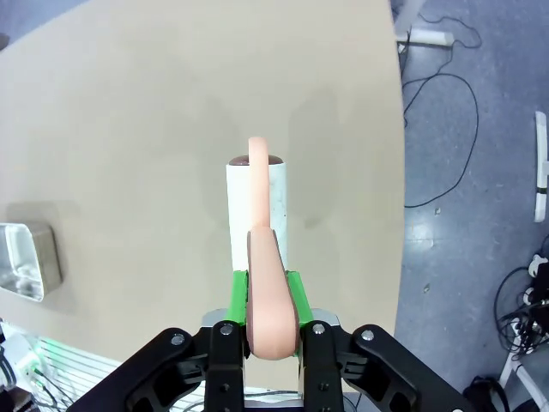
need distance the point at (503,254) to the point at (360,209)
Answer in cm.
126.9cm
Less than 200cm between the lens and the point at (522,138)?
Yes
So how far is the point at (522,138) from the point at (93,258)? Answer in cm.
158.3cm
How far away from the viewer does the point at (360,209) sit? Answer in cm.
34.1cm
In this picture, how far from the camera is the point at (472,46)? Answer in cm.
103.0cm
